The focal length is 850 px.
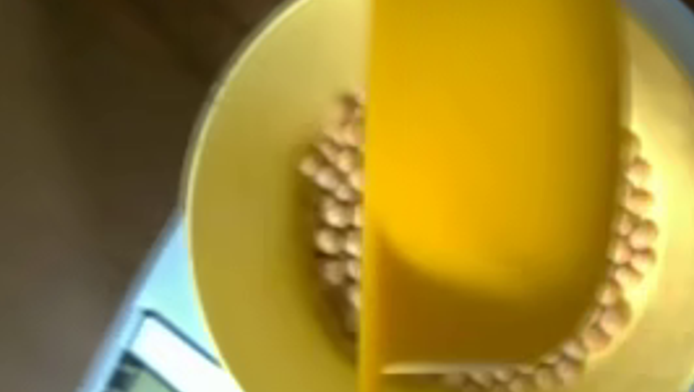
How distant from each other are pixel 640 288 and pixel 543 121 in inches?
4.58

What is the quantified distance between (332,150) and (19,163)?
15.2 cm

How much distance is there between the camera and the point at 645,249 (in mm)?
201

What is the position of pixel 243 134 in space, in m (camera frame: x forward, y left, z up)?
(0.206, 0.025, 0.015)

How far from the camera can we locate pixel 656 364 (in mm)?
179

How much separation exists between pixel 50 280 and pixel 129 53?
88 millimetres

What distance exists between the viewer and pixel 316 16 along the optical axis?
0.634ft

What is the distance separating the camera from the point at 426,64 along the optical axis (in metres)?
0.097

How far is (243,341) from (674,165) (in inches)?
4.19

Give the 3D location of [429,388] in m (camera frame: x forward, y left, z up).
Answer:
(0.214, -0.021, -0.049)

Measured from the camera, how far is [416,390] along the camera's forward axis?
0.704ft

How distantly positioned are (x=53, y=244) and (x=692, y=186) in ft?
0.739

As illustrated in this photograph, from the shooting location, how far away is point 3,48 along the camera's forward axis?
1.049ft

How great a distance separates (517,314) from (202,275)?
0.115 metres

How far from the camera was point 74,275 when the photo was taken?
308 mm

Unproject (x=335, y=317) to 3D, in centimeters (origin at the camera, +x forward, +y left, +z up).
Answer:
(22.1, 0.3, -3.2)

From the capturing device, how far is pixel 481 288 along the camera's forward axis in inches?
3.81

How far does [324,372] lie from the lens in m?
0.210
